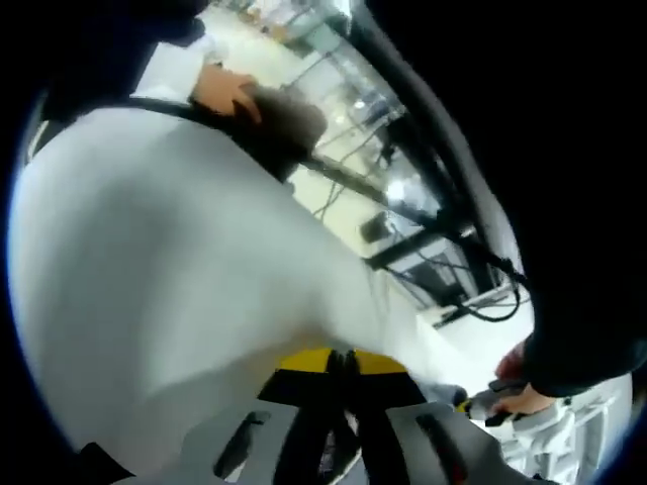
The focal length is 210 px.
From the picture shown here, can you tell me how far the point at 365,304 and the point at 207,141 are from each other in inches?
6.98

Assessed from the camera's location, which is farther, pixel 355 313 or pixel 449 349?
pixel 449 349

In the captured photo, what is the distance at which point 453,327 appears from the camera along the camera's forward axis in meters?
2.278

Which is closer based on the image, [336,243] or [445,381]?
[336,243]

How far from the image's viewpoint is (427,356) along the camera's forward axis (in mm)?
236

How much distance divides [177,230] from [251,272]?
0.045 metres

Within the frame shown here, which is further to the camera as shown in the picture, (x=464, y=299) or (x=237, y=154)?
(x=464, y=299)

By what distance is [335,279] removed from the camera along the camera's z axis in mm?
160

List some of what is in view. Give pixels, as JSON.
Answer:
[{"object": "dark sleeve", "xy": [111, 51]}]

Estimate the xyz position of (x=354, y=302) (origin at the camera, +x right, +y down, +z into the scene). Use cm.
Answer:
(1.3, 3.9, 16.6)

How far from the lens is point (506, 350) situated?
1.679 metres

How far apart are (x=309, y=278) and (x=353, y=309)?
1.79 inches

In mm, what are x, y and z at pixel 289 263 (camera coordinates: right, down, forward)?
(-30, 6, 131)

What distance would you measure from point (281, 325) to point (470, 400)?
258 mm

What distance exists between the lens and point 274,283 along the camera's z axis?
115mm

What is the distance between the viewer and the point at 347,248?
196 millimetres

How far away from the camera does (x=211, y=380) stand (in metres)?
0.065

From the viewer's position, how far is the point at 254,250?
0.373 ft
